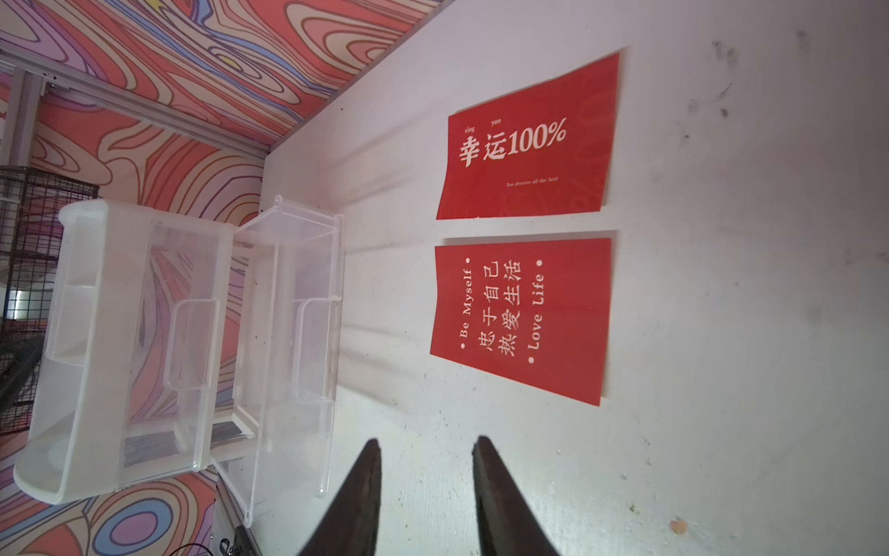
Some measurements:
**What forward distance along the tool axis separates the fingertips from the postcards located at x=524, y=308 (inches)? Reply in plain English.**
5 inches or so.

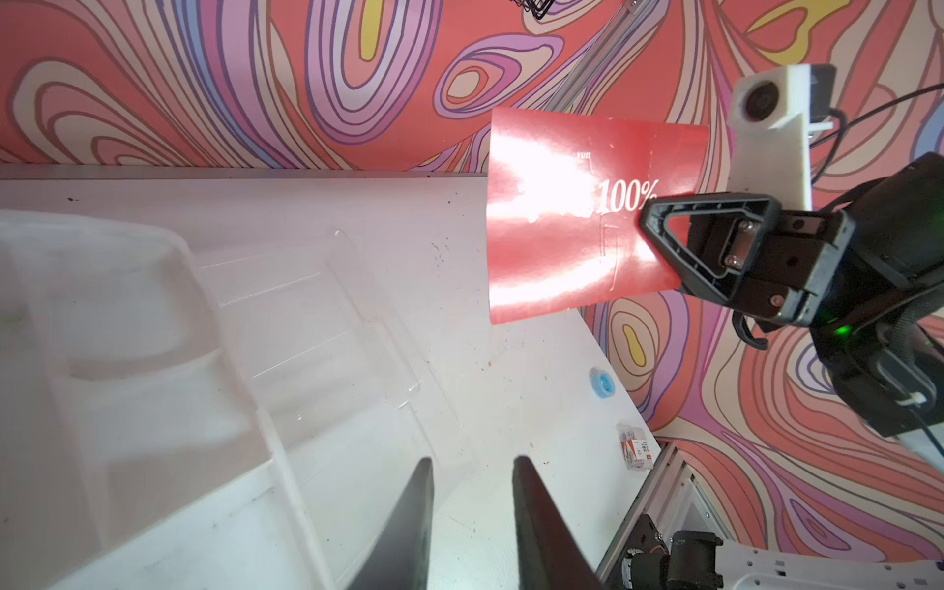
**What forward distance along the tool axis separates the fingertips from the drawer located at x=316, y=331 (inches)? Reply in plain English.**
12 inches or so.

